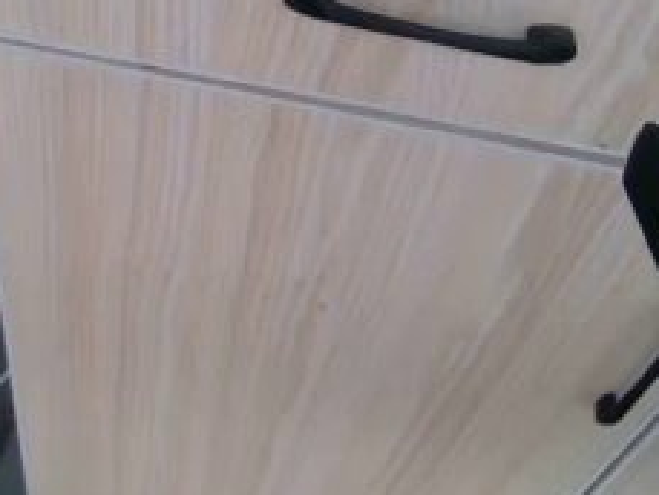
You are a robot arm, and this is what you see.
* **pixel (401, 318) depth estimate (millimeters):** 573
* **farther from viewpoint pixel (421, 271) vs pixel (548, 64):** pixel (421, 271)
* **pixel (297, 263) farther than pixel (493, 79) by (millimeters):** 118
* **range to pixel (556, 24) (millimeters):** 401
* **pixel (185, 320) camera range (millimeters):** 606
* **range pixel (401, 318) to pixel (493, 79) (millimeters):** 188
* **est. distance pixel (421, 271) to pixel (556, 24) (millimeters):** 177
